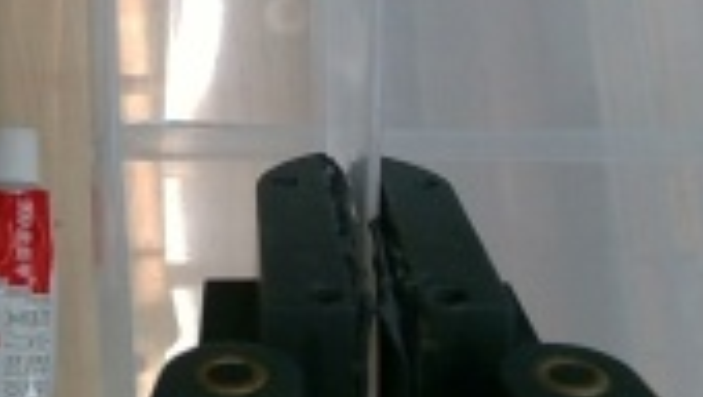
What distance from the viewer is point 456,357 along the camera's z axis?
81 mm

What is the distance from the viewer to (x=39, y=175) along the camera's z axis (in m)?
0.248

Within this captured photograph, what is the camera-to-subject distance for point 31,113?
0.266 m

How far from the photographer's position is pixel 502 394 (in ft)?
0.247

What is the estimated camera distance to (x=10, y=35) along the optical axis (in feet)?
0.876

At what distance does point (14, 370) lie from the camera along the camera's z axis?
23.8 centimetres

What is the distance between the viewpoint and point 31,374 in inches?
9.45

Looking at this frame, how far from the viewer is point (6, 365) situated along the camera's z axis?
0.778 feet
